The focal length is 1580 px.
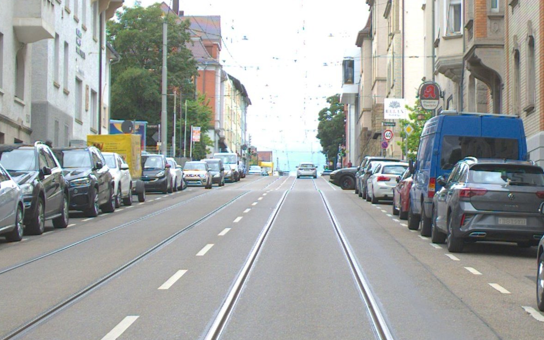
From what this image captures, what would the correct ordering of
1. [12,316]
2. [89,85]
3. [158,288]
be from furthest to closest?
[89,85] > [158,288] > [12,316]

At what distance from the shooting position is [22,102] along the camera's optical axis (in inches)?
1940

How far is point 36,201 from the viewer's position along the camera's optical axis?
28.1 m

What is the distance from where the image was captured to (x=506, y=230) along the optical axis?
24769 mm

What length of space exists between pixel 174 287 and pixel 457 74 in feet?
164

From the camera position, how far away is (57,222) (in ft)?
99.3

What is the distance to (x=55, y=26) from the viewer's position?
5065 cm

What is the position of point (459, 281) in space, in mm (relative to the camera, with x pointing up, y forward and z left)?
(-1347, 19206, -2281)

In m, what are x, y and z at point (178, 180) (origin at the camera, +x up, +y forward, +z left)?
(-0.42, 60.67, 3.56)

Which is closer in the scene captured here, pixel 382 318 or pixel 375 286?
pixel 382 318

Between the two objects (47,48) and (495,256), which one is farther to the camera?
(47,48)

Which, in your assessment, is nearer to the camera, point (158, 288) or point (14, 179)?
point (158, 288)

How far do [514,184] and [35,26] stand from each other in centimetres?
2838

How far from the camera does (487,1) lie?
48492mm

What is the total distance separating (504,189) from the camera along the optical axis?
24908 millimetres

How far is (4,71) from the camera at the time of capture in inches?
1844

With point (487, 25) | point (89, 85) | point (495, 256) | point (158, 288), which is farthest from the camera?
point (89, 85)

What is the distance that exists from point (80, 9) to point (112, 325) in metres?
47.6

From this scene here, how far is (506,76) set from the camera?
4865 cm

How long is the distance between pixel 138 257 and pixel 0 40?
24557 millimetres

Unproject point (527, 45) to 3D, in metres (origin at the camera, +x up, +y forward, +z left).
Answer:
(3.47, 44.14, -7.15)

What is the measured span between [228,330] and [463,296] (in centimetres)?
433

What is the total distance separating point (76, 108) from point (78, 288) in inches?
1677
